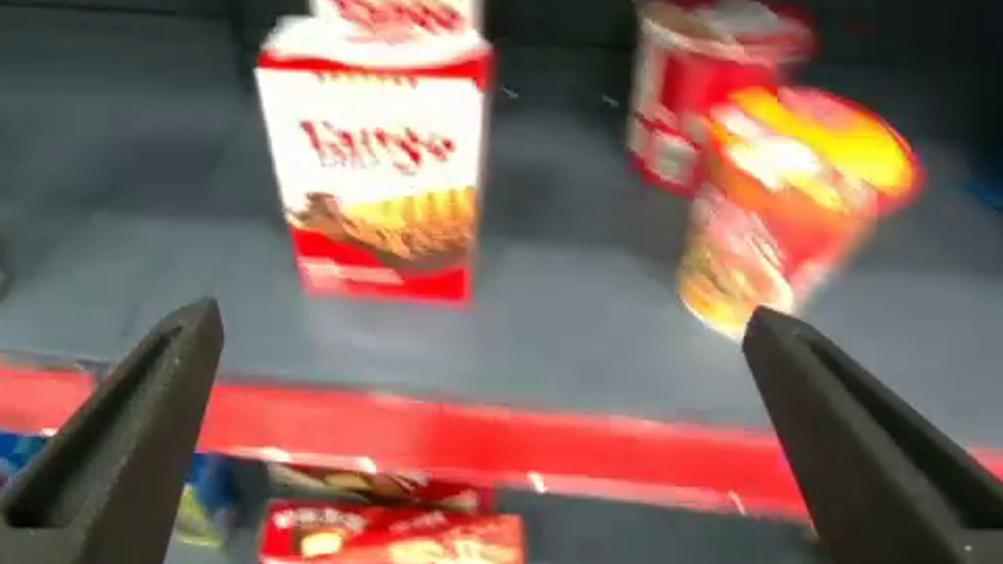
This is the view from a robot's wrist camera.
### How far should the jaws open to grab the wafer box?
Around 102 mm

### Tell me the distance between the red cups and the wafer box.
Around 189 mm

